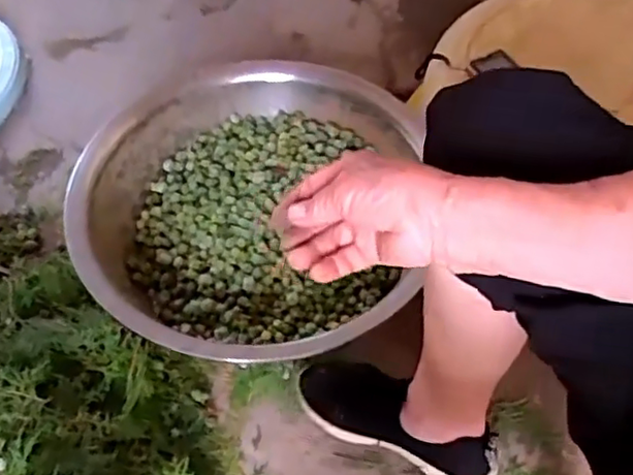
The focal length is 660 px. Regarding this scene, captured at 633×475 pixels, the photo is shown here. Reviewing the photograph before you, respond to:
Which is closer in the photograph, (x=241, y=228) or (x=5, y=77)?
(x=241, y=228)

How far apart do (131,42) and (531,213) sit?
3.468 feet

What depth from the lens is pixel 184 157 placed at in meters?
0.96

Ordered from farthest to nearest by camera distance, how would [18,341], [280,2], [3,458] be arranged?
[280,2]
[18,341]
[3,458]

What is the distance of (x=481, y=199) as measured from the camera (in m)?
0.37

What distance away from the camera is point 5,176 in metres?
1.04

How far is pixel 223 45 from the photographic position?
124.6 centimetres

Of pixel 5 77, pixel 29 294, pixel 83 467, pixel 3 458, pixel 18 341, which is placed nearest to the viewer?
pixel 3 458

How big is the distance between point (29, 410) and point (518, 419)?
0.54 meters

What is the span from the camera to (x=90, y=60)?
48.83 inches

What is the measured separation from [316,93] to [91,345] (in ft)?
1.52

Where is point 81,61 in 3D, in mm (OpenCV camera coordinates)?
(-442, -330, 1237)

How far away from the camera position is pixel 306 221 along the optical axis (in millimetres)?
447

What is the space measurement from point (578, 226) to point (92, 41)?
1101mm

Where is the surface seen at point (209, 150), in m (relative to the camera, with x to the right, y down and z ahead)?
(-0.156, -0.127, 0.960)

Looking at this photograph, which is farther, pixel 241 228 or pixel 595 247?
pixel 241 228

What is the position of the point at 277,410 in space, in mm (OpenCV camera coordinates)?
(-48, 212, 809)

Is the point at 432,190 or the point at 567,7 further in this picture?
the point at 567,7

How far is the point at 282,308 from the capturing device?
82.3cm

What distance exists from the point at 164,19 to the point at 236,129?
40.4cm

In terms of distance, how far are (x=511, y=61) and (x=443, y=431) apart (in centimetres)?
46.2

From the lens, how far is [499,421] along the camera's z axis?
78.1 cm

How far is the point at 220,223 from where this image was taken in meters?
0.87
